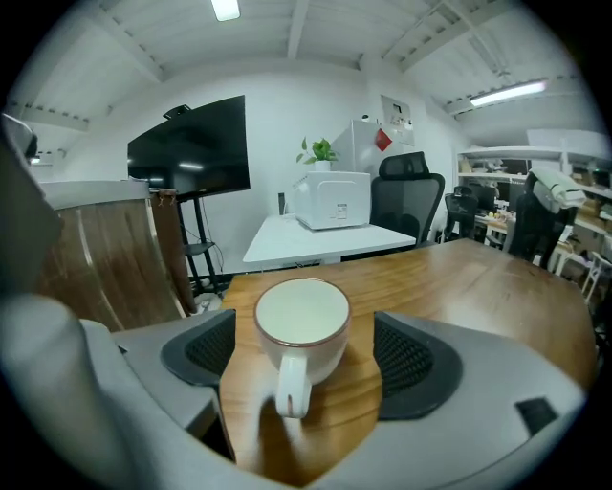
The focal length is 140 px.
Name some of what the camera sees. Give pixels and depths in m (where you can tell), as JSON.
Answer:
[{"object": "cup", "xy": [300, 325], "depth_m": 0.086}, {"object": "white appliance", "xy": [330, 202], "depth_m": 0.591}, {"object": "cart", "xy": [105, 257]}, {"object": "stand", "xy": [196, 226]}]

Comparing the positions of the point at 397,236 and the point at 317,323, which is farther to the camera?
the point at 397,236

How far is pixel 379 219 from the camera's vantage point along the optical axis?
3.154 ft

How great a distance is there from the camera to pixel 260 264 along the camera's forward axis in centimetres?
37.4

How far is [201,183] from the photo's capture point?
85.6 cm

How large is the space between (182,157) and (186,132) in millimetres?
191

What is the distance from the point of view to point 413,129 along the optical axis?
49.05 inches

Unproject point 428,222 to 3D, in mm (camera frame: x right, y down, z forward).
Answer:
(729, -122, 671)

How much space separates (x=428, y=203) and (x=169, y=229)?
4.977 ft

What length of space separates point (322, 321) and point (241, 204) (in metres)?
1.543

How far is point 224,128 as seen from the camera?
0.752 m

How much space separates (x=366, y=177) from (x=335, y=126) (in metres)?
1.224

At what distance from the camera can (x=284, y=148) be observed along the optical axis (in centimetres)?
133.2

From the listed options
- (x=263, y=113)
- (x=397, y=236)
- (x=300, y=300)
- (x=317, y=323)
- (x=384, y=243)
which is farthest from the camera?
(x=263, y=113)

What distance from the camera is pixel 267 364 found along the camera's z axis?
0.448ft

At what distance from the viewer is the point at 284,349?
7.4cm

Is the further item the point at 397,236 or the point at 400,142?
the point at 400,142

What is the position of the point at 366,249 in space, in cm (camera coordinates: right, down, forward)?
(19.8, 1.7, 42.0)
